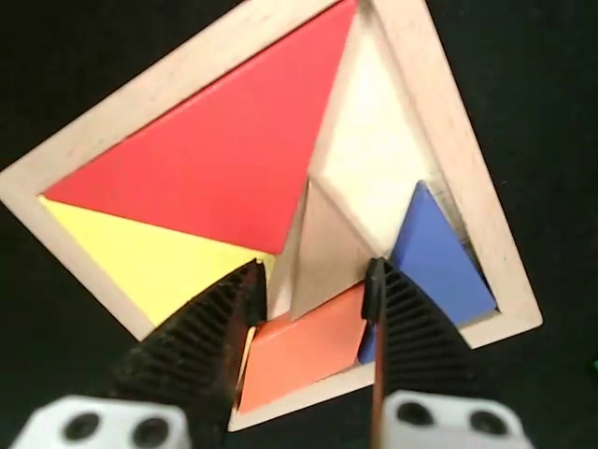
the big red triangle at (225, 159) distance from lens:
4 inches.
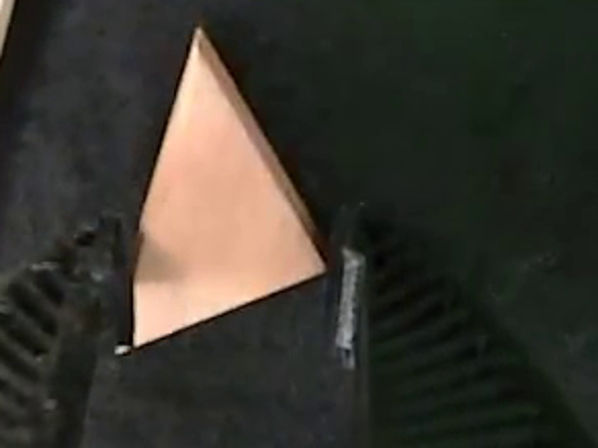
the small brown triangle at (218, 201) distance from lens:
5 inches.
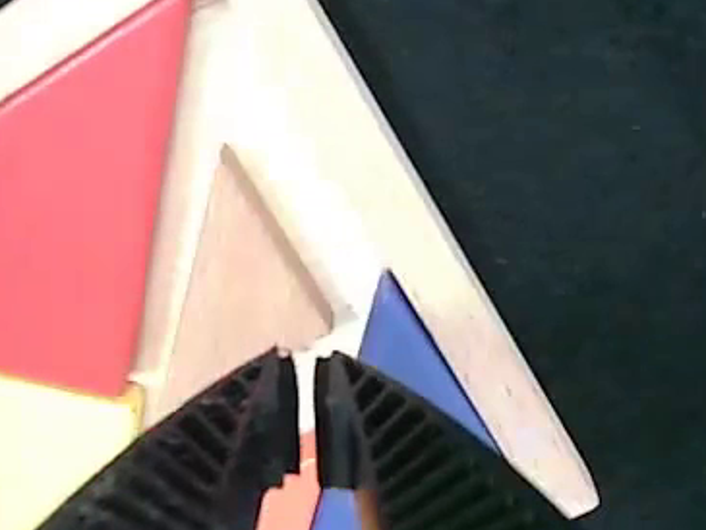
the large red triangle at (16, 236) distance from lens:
6 inches.
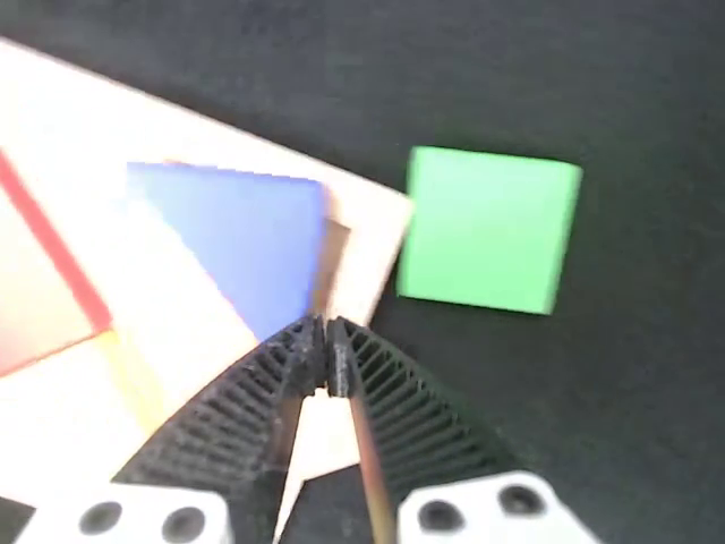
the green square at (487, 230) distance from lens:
5 inches.
